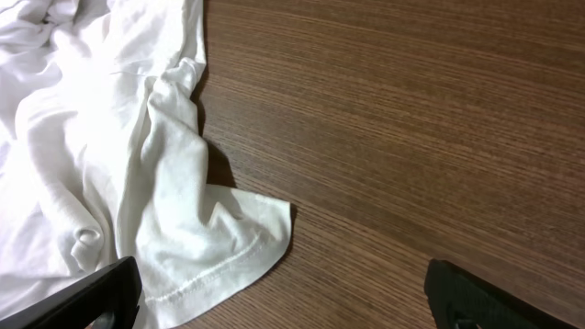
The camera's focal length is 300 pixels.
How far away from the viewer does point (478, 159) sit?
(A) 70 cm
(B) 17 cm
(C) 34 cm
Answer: B
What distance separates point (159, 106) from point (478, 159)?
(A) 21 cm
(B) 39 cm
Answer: A
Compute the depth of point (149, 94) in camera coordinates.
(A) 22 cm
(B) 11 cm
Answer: A
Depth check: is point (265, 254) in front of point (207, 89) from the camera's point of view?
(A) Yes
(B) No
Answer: A
